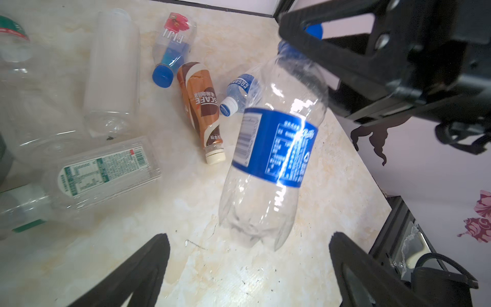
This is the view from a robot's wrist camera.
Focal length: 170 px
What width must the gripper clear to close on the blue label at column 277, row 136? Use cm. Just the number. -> 5.0
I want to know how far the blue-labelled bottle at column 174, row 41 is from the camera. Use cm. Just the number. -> 30.4
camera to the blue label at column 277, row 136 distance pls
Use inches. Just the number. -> 4.2
